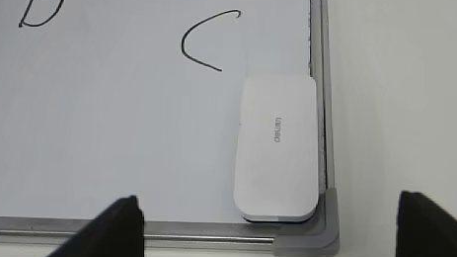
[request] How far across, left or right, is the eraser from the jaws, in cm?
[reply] 1.0 right
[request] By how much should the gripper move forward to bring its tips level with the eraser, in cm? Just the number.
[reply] 22.6
